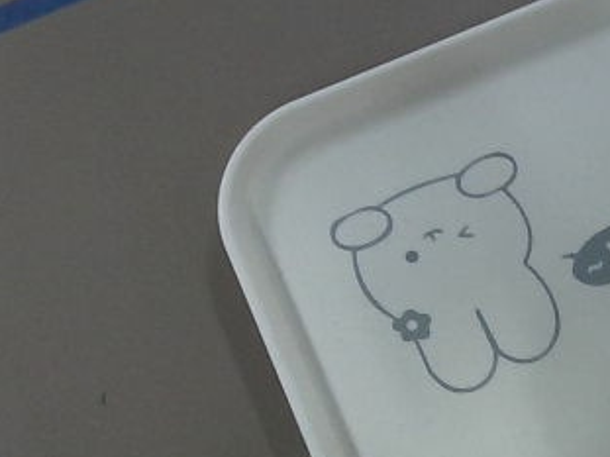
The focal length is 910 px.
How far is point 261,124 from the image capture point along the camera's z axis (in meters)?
0.273

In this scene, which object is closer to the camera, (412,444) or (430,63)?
(412,444)

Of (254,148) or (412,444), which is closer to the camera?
(412,444)

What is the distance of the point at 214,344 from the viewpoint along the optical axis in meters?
0.267

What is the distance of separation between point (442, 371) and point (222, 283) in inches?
2.74

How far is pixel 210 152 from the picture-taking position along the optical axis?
286 mm

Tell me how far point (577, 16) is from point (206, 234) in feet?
0.441

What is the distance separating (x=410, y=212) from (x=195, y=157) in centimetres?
6.9

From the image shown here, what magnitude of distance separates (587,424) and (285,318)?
0.090 meters

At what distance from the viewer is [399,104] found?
282 millimetres

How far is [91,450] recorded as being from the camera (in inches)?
10.27

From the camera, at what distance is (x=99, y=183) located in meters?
0.286

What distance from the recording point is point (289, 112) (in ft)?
0.906

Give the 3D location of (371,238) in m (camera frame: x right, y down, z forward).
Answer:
(0.020, 0.003, 0.271)

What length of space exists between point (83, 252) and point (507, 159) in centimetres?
13.1

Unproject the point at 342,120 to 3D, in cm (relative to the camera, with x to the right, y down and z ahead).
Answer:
(1.2, -3.3, 28.1)

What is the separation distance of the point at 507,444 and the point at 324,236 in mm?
80

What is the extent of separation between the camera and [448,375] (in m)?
0.256

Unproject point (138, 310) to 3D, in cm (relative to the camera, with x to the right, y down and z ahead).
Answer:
(-4.9, 2.4, 27.2)

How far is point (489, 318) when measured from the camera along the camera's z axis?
10.24 inches
